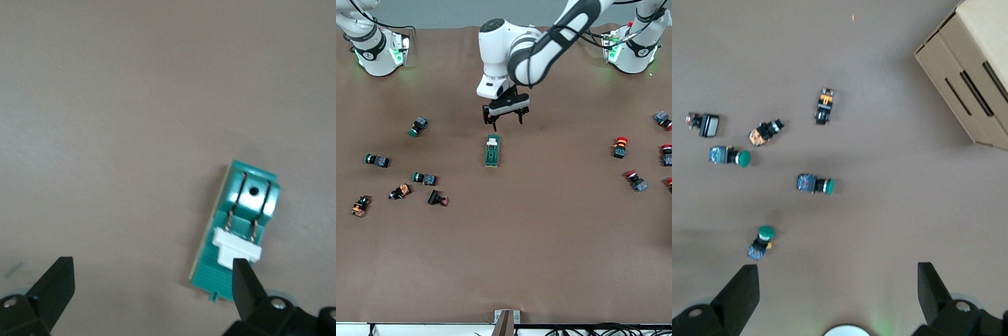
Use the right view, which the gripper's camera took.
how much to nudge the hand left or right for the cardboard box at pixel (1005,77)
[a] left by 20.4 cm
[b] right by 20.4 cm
b
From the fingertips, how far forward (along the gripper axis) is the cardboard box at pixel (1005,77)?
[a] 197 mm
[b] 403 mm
a
